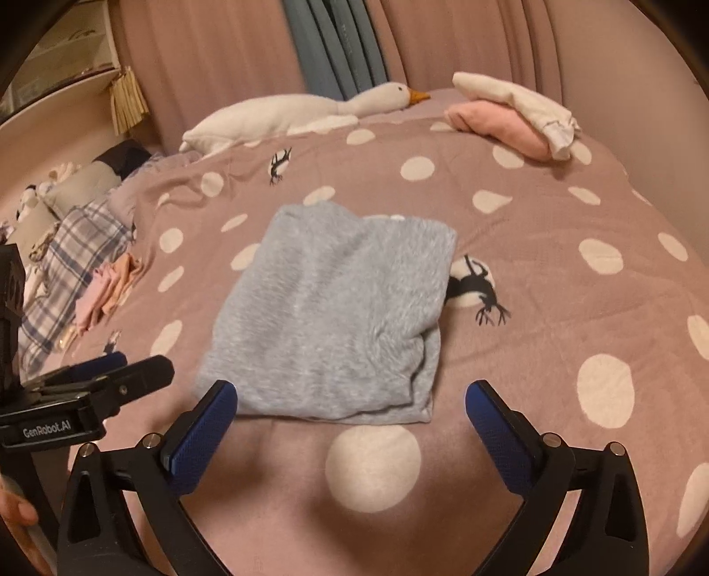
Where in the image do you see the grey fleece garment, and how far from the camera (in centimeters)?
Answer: (336, 319), 22 cm
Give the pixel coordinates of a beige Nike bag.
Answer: No beige Nike bag in view, so I can't say.
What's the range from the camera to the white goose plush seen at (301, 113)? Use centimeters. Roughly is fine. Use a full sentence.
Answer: Relative to the camera, the white goose plush seen at (301, 113) sits at a depth of 66 cm.
